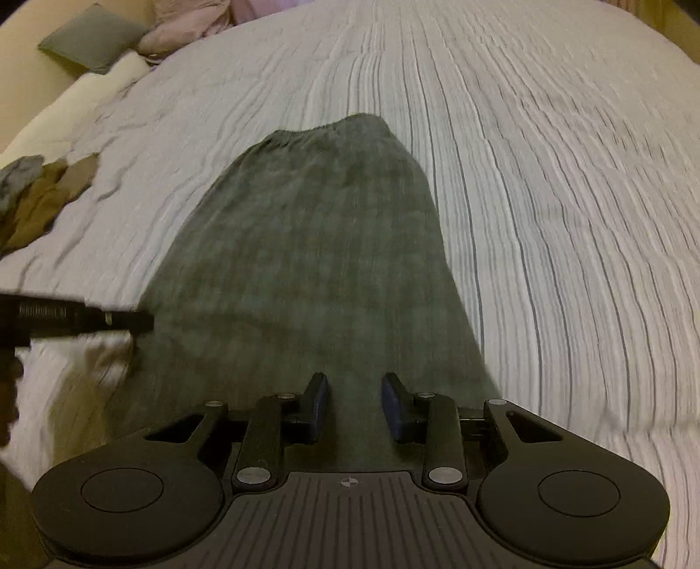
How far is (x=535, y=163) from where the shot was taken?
0.23 m

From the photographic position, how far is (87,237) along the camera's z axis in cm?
36.4

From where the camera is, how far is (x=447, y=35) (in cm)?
40.2

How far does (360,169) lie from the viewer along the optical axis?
23.8 cm

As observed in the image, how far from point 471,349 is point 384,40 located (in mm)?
555

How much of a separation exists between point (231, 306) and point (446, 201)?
0.17 metres

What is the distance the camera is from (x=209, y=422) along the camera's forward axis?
0.247ft

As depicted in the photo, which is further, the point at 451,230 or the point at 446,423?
the point at 451,230

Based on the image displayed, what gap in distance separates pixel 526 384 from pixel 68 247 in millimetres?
575

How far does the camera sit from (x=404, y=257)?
195 millimetres

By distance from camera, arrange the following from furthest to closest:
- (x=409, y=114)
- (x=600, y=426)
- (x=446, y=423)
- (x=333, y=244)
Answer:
(x=409, y=114), (x=333, y=244), (x=600, y=426), (x=446, y=423)

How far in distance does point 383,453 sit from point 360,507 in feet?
0.25

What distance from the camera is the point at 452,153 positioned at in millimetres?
256

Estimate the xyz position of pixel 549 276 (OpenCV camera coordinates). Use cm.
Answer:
(12.9, -1.6, 17.9)

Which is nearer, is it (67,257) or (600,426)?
(600,426)

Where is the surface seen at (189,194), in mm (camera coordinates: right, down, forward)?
(-176, -122, 327)

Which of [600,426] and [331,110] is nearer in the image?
[600,426]

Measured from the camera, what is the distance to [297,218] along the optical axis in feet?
0.73

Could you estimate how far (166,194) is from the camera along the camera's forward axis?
345 millimetres

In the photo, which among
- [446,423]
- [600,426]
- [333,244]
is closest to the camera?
[446,423]

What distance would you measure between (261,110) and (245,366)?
0.39m

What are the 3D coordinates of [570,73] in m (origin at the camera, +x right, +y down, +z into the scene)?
(0.314, -0.319, 0.289)

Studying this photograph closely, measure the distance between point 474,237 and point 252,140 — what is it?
290mm
